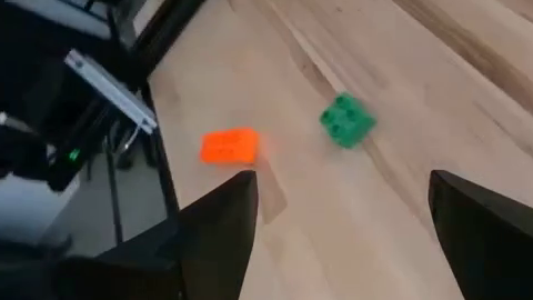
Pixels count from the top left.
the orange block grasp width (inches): 1.2
